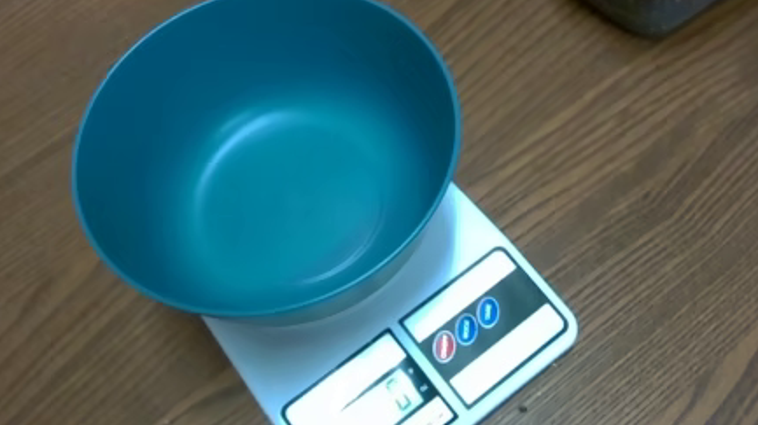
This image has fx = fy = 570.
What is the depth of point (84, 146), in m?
0.25
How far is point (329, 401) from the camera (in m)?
0.28
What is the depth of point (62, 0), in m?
0.43
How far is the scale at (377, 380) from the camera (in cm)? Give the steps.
Actual span ≈ 15.1 cm
Opposite edges: (274, 423), (522, 255)
Apparent span = √((522 − 274)² + (423 − 255)²) = 300 px
Distance from the camera = focal length × actual span / apparent span = 570 × 15.1 / 300 = 28.7 cm
